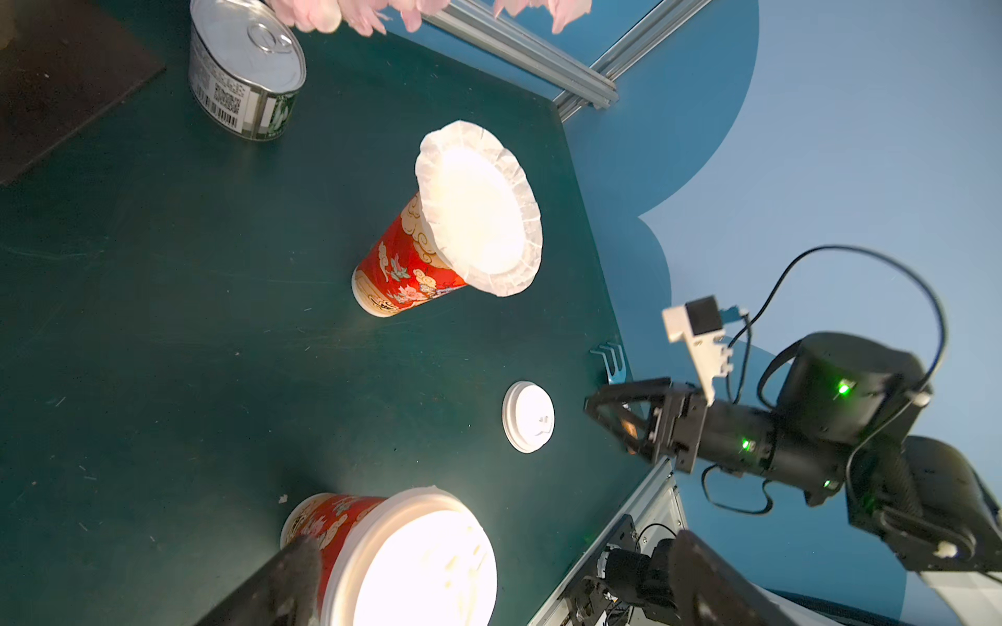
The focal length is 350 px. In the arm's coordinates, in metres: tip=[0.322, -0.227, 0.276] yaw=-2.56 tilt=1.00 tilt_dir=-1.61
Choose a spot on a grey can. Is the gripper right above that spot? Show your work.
Grey can: pixel (247, 70)
Spot straight below the gripper: (277, 478)
Offset right in the image ≈ -0.074 m
Offset up in the image ≈ 0.279 m
Image right, in the arm's axes = (cos(yaw), sin(yaw)) = (cos(-2.56), sin(-2.56)) = (-0.836, -0.549)
Image up, in the arm's axes = (-sin(yaw), cos(yaw)) = (0.549, -0.836)
Move = offset right × image right + offset up × image up = -0.074 × (-0.836, -0.549) + 0.279 × (0.549, -0.836) = (0.215, -0.193) m
Goal = tip + move = (0.322, -0.227) + (0.215, -0.193) = (0.537, -0.420) m
Length of the move = √(0.215² + (-0.193)²) = 0.289 m
Lined up (within 0.02 m)? 0.289 ≥ 0.02, so no
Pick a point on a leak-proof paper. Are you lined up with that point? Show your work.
Leak-proof paper: pixel (480, 208)
Spot straight below the gripper: (277, 478)
Offset right in the image ≈ 0.069 m
Offset up in the image ≈ 0.176 m
Image right, in the arm's axes = (cos(yaw), sin(yaw)) = (cos(-2.56), sin(-2.56)) = (-0.836, -0.549)
Image up, in the arm's axes = (-sin(yaw), cos(yaw)) = (0.549, -0.836)
Move = offset right × image right + offset up × image up = 0.069 × (-0.836, -0.549) + 0.176 × (0.549, -0.836) = (0.039, -0.185) m
Goal = tip + move = (0.322, -0.227) + (0.039, -0.185) = (0.361, -0.412) m
Length of the move = √(0.039² + (-0.185)²) = 0.189 m
Lined up (within 0.02 m)? 0.189 ≥ 0.02, so no
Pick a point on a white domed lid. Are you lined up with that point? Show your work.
White domed lid: pixel (417, 564)
Spot straight below the gripper: (277, 478)
Offset right in the image ≈ 0.029 m
Offset up in the image ≈ -0.029 m
Image right, in the arm's axes = (cos(yaw), sin(yaw)) = (cos(-2.56), sin(-2.56)) = (-0.836, -0.549)
Image up, in the arm's axes = (-sin(yaw), cos(yaw)) = (0.549, -0.836)
Move = offset right × image right + offset up × image up = 0.029 × (-0.836, -0.549) + (-0.029) × (0.549, -0.836) = (-0.040, 0.008) m
Goal = tip + move = (0.322, -0.227) + (-0.040, 0.008) = (0.282, -0.219) m
Length of the move = √((-0.040)² + 0.008²) = 0.041 m
Lined up (within 0.02 m)? 0.041 ≥ 0.02, so no
